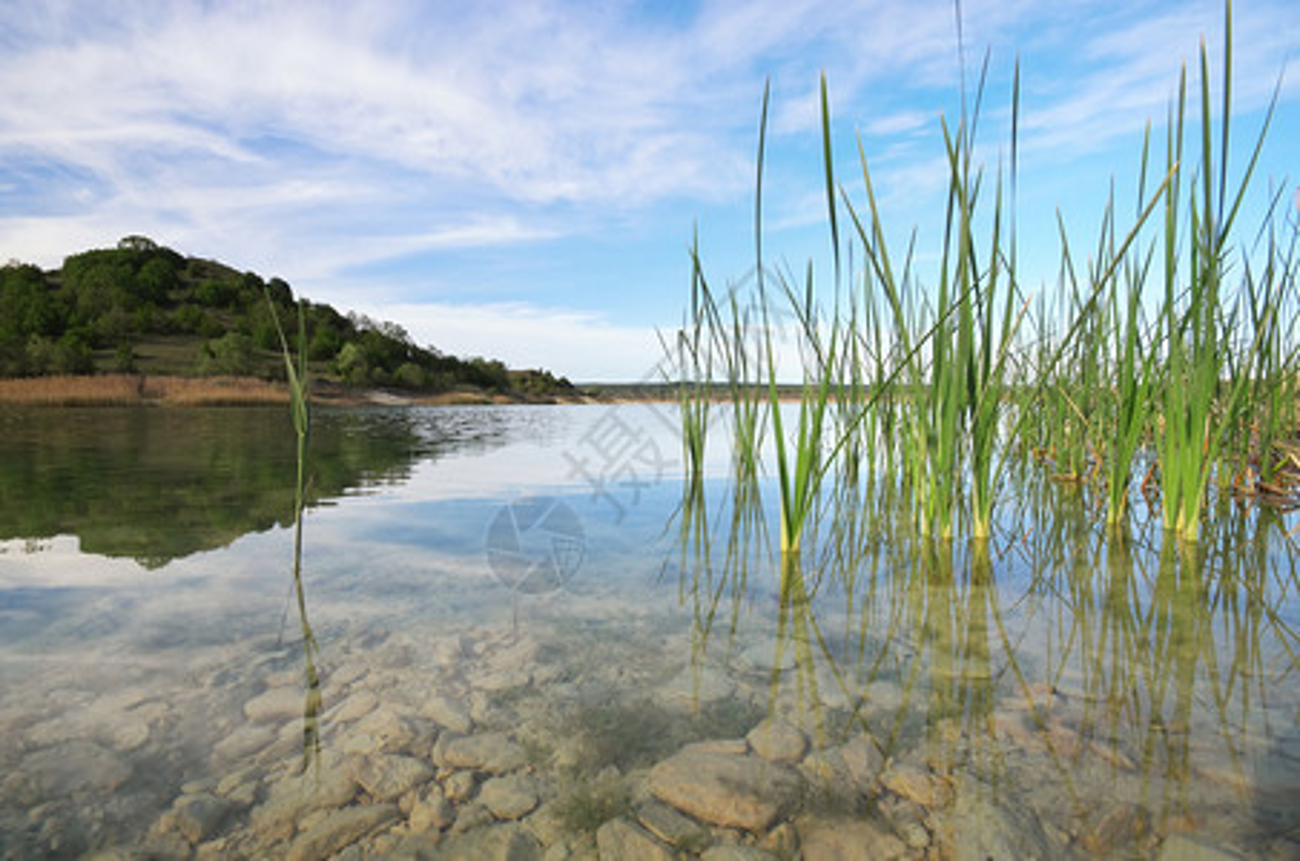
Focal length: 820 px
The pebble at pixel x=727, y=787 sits 99.6 cm from the camera.
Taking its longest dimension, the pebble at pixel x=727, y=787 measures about 18.0 cm.
